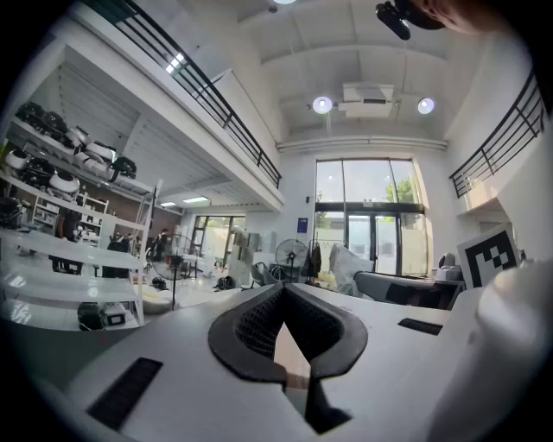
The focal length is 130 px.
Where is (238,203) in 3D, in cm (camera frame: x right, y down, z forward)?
(-156.4, -63.4, 468.3)

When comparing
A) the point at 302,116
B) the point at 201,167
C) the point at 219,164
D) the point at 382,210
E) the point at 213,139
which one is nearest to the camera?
the point at 213,139

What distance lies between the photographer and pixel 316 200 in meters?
4.17

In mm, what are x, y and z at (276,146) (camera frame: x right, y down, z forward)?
(-191, -2761, 4475)

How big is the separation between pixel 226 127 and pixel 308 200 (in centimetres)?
298.5

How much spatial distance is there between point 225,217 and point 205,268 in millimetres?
2207

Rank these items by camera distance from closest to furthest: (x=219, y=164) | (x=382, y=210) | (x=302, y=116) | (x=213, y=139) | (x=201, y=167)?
(x=213, y=139) → (x=219, y=164) → (x=201, y=167) → (x=382, y=210) → (x=302, y=116)

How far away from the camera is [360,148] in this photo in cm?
378.1

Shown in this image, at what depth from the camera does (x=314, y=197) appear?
159.25 inches

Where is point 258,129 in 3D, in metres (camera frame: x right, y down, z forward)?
(-0.666, -2.723, 3.395)

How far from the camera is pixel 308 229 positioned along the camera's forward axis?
3.84 m

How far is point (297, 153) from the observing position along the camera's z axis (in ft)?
15.39

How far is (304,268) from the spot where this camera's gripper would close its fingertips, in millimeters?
3684

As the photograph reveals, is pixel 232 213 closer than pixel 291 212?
No

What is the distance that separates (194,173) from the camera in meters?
2.71

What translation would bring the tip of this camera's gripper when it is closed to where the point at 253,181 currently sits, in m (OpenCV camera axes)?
(-0.612, -0.903, 2.653)

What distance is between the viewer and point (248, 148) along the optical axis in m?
2.83

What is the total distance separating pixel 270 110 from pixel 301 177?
8.208 ft

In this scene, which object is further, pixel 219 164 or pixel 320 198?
pixel 320 198

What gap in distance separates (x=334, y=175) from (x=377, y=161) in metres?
1.70

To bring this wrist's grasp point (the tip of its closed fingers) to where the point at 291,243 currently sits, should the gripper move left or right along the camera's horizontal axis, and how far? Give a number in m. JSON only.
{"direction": "right", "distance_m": 0.258}

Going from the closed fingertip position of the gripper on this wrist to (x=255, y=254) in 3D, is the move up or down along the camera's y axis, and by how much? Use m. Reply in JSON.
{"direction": "down", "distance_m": 0.947}

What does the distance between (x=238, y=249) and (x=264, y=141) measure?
3.54m

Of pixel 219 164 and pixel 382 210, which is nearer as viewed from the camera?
pixel 219 164

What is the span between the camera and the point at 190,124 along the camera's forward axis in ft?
4.24

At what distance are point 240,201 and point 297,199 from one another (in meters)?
2.00

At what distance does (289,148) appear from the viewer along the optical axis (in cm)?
443.5
